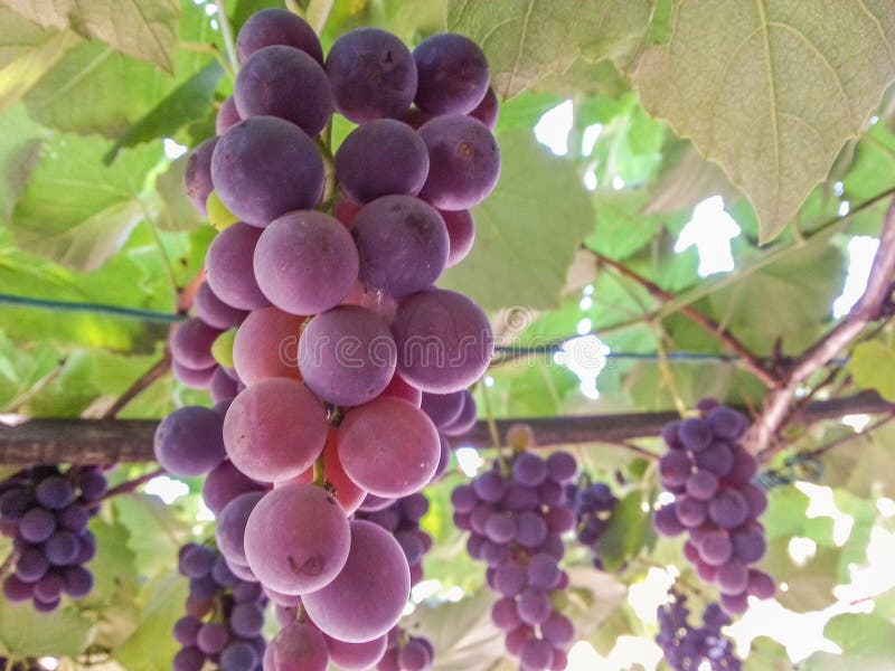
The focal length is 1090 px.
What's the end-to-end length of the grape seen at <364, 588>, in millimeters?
21 mm
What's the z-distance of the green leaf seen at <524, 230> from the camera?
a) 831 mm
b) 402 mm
b
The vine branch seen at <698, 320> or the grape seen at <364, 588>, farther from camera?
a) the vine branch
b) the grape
a
